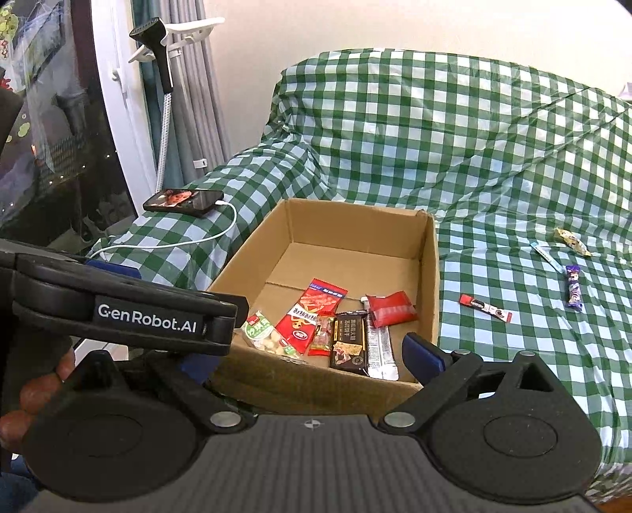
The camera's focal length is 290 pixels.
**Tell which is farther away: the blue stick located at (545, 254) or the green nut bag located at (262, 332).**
the blue stick

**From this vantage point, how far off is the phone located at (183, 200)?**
494 millimetres

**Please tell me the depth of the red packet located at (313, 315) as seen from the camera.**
435 millimetres

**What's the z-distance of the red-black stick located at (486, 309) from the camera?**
444 millimetres

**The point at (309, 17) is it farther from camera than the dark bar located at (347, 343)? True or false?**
true

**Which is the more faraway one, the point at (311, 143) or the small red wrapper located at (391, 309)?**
the point at (311, 143)

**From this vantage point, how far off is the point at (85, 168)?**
967 millimetres

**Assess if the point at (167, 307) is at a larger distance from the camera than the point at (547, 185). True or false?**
false

